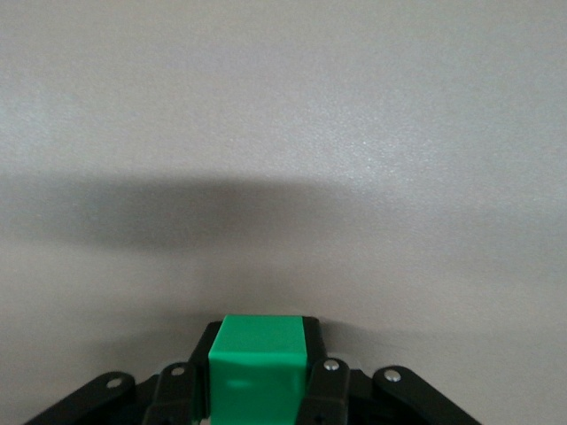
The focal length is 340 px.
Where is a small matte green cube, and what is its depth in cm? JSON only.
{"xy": [259, 351], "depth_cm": 12.0}
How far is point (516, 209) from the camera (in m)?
0.15
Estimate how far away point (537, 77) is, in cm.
14.1
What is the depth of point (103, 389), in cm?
10.3
